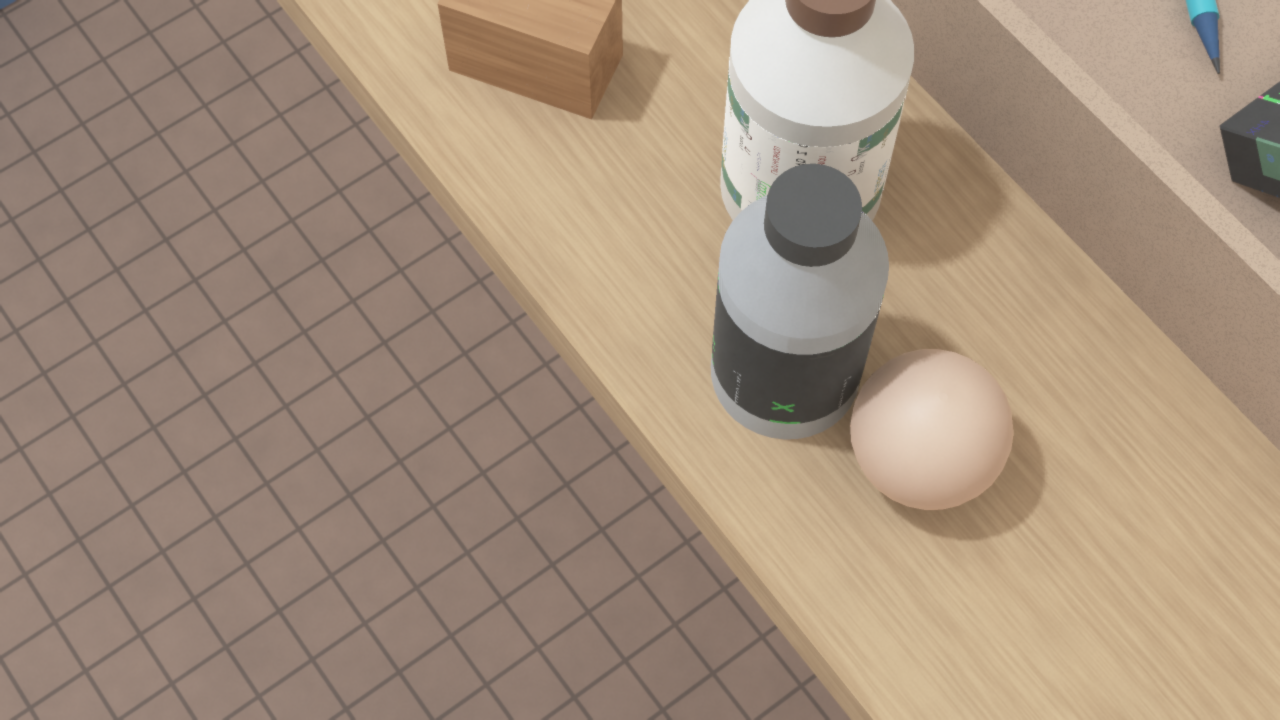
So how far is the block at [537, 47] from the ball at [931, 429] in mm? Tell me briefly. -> It comes to 215 mm.
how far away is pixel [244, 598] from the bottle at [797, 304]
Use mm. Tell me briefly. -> Around 1061 mm, point to point.
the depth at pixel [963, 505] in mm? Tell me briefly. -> That's 658 mm.
